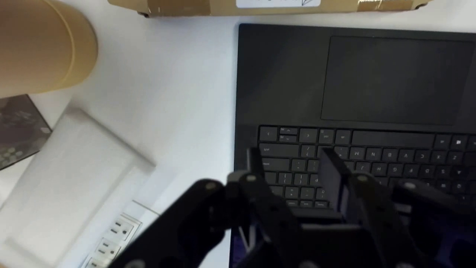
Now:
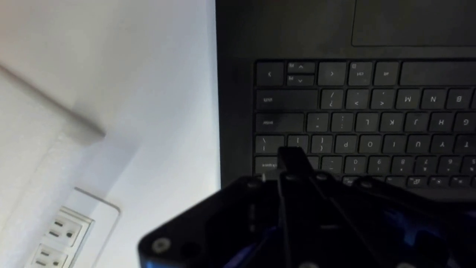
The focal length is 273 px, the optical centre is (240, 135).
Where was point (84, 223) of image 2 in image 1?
[135, 224]
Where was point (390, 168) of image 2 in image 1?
hidden
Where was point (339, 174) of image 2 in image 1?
[312, 198]
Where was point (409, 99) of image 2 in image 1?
[357, 153]
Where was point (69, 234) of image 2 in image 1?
[124, 231]
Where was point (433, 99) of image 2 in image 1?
[373, 154]
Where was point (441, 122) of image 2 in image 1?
[378, 168]
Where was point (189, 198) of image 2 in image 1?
hidden
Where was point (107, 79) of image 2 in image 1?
[162, 130]
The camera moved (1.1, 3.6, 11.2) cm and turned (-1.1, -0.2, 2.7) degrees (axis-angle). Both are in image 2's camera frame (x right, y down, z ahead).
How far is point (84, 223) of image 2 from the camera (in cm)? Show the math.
Match in image 1: (135, 224)
Lens distortion: small
With the camera's turn undone = (135, 224) rotated by (1.1, 0.2, -2.7) degrees = (141, 223)
Shift in x = 141 - 84 = 57 px
Pixels from centre = 141 - 240 = -99 px
Depth = (focal length · move right - pixels from centre · move ahead) / shift = (273 · 1.1 - (-99) · 11.2) / 57 = (300.3 - (-1108.8)) / 57 = 1409.1 / 57 = 24.7 cm
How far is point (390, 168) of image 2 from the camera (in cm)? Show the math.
Match in image 1: hidden, so can't triangulate
Depth ≈ 22.6 cm
